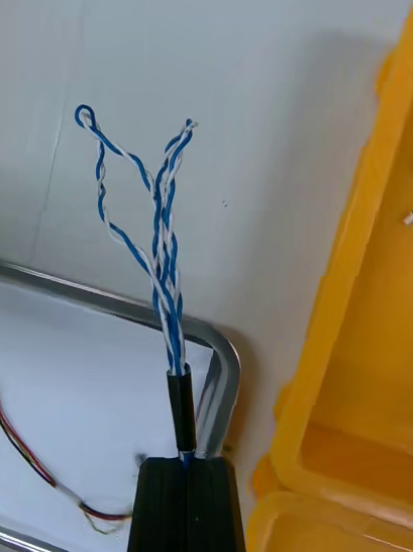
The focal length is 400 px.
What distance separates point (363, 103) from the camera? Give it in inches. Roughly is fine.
about 11 in

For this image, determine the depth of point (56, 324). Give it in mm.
about 317 mm

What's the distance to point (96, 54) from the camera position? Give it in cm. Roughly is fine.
about 30 cm

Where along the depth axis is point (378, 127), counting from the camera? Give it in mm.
about 223 mm

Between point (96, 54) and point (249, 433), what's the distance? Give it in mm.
about 317 mm

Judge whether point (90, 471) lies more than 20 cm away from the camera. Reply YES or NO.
YES

